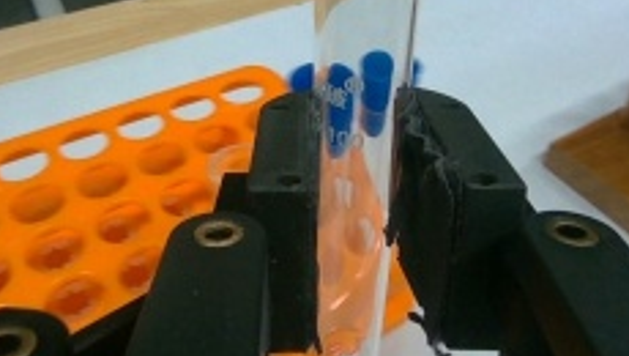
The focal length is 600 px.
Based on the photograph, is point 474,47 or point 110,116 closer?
point 110,116

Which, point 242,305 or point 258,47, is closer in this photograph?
point 242,305

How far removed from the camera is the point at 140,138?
25.3 cm

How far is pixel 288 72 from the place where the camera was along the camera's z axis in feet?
1.129

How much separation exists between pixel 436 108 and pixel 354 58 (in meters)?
0.017

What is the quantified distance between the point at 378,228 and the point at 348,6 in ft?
0.123

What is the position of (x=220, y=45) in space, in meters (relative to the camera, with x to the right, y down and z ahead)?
(-0.059, -0.082, 0.361)

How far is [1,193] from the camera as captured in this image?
206 mm

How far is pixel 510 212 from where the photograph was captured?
0.070m

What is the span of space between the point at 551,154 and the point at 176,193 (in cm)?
18.2

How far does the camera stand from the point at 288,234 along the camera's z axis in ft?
0.250

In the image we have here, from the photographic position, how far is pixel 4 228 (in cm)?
19.5

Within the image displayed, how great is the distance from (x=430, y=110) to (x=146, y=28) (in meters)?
0.362

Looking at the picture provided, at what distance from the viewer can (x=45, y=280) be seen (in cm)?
18.2

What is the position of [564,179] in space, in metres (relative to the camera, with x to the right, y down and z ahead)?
(0.120, 0.000, 0.289)

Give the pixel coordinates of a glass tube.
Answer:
[367,105]

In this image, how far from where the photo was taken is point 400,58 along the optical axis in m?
0.076

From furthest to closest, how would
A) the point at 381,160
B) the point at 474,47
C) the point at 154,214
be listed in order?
the point at 474,47 > the point at 154,214 > the point at 381,160
